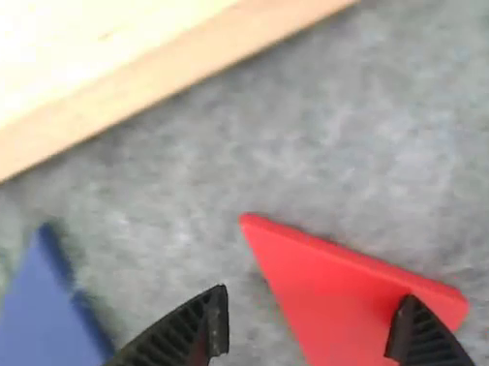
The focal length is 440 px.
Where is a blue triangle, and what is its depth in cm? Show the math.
Pixel: (38, 318)
Opposite edges: (6, 292), (102, 324)
Size in the image = √((102 - 6)² + (324 - 292)²) = 101 px
Actual size ≈ 3.0 cm
Distance from the camera = focal length · actual size / size in the image = 440 · 3.0 / 101 = 13.1 cm
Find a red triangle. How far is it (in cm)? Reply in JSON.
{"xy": [350, 324], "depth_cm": 13.3}
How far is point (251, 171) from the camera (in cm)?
12.1
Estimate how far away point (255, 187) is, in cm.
12.3
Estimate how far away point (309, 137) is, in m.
0.12
